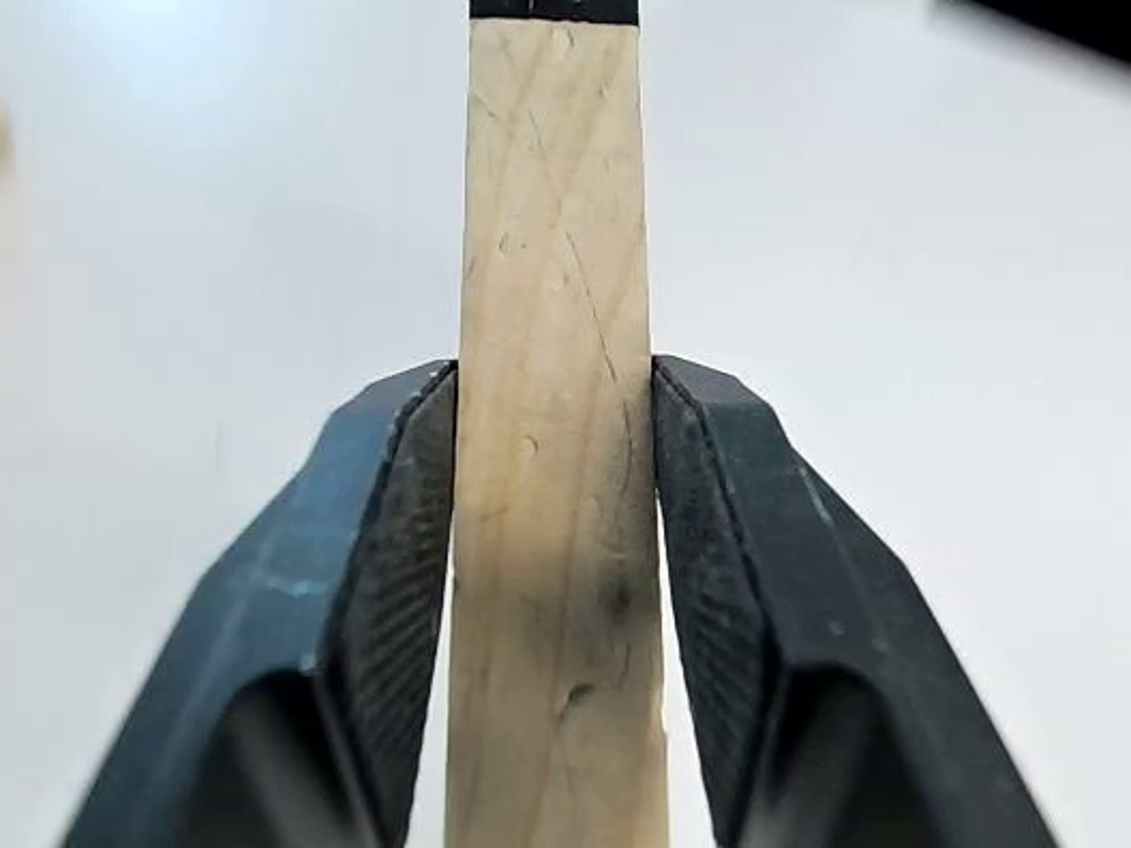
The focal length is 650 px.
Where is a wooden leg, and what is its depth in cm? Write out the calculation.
Pixel: (562, 313)
Edges: (459, 374), (650, 374)
Apparent span = 650 - 459 = 191 px
Real span: about 2.8 cm
Depth = focal length * real span / apparent span = 650 * 2.8 / 191 = 9.5 cm
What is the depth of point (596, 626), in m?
0.088
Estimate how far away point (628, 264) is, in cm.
10.1
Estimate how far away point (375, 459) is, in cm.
6.9
